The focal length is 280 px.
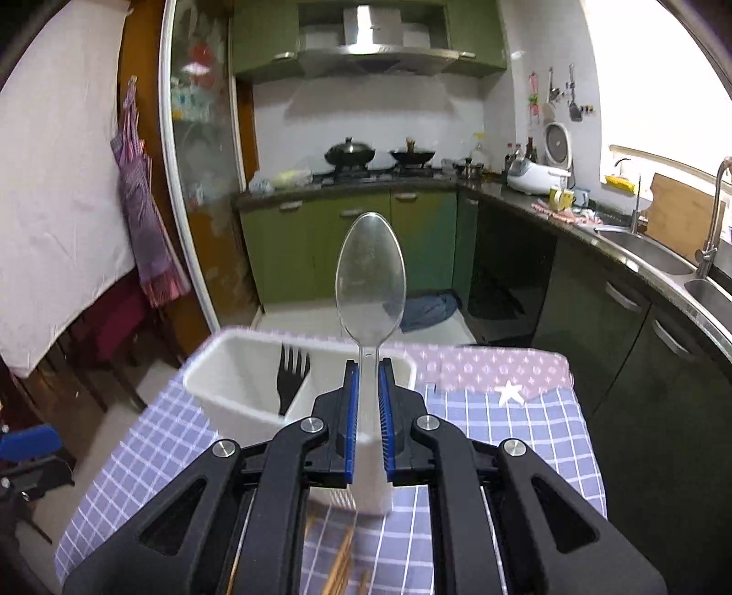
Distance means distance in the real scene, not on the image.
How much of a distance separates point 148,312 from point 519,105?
248.4 cm

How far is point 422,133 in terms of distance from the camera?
176.7 centimetres

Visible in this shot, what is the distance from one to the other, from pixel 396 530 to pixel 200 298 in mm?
1178

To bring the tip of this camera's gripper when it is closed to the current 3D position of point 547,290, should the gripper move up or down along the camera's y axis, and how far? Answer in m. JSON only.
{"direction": "up", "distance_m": 0.076}

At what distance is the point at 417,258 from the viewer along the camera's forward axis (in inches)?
66.92

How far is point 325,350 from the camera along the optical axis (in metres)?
0.178

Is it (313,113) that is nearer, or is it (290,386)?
(290,386)

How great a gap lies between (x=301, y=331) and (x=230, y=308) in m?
0.460

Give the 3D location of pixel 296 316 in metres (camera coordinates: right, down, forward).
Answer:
(-0.438, 0.088, 1.808)

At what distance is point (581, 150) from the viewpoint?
0.949 meters

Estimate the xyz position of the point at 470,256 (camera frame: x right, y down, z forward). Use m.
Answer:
(0.588, -0.250, 1.457)

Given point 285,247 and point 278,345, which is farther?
point 285,247

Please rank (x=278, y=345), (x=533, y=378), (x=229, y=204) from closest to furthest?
(x=278, y=345) < (x=533, y=378) < (x=229, y=204)

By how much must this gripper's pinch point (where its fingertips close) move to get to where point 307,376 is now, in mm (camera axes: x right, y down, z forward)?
(-40, 15, 60)

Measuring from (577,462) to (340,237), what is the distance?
1.541 metres

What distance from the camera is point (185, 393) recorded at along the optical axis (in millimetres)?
338

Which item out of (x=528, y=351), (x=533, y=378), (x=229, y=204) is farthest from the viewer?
(x=229, y=204)

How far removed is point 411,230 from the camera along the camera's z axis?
1.599 meters

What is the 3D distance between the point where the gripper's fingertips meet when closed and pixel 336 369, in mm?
55

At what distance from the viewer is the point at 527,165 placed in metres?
1.071

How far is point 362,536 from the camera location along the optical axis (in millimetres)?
185

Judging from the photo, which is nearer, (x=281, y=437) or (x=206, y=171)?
(x=281, y=437)

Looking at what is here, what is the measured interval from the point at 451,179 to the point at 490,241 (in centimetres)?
54.4

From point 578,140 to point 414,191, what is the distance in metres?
0.998

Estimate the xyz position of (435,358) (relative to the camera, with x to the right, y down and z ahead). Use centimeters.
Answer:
(10.1, 7.9, 38.3)

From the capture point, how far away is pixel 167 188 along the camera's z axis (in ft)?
2.796

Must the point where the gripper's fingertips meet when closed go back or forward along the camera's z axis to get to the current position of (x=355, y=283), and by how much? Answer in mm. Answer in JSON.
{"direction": "back", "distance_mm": 28}
